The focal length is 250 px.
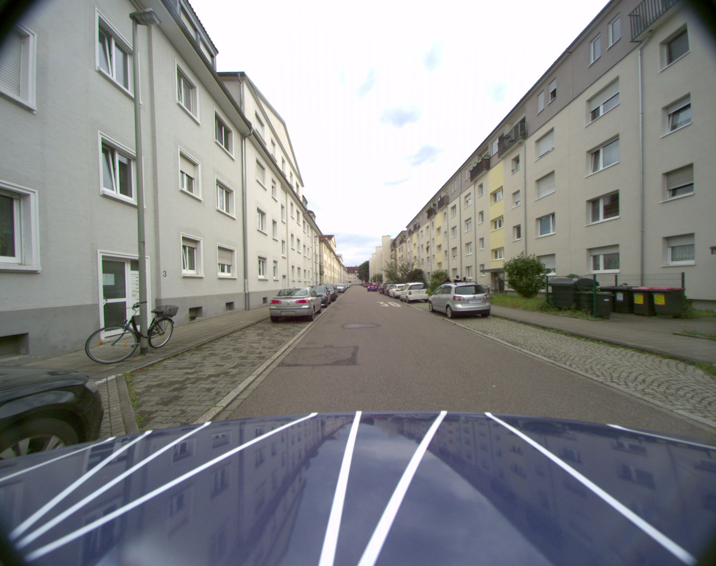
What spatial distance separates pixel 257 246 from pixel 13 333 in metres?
11.5

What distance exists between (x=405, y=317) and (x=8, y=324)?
447 inches

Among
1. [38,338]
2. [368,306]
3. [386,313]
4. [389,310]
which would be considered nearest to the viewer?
[38,338]

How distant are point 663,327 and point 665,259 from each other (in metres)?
5.05

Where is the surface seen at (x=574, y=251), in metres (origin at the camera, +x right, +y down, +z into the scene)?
(12.88, -2.02, 15.03)

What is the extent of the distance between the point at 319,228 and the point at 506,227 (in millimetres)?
26406

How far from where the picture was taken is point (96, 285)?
6179mm

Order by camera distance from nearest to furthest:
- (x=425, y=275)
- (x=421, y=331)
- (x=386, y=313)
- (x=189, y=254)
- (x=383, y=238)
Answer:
(x=421, y=331)
(x=189, y=254)
(x=386, y=313)
(x=425, y=275)
(x=383, y=238)

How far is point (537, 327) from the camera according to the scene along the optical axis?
8517mm

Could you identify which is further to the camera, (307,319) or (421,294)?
(421,294)

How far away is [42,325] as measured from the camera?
4.93m

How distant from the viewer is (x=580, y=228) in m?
14.5

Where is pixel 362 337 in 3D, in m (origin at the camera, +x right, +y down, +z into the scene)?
(0.10, 1.59, 7.77)

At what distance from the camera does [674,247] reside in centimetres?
1047

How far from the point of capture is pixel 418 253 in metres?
52.1

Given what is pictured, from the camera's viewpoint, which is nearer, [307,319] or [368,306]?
[307,319]

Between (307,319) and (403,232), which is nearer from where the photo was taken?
(307,319)

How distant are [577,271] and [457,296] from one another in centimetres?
975

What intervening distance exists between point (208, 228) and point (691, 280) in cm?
1951

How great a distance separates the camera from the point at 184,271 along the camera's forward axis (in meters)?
9.51

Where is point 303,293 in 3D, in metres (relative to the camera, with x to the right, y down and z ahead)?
(-2.22, 0.29, 9.94)

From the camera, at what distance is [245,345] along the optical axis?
23.0 ft

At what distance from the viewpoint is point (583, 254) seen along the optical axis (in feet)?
47.4
